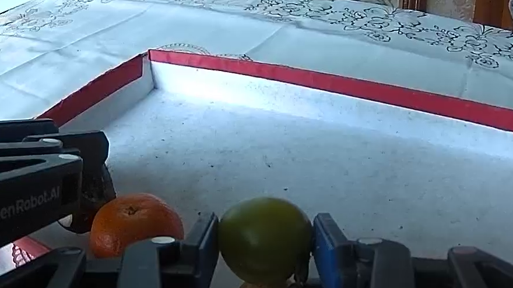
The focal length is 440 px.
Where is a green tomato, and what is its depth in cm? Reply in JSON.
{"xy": [266, 234], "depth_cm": 12.8}
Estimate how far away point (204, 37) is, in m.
0.463
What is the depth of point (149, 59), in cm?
33.9
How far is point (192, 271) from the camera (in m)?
0.097
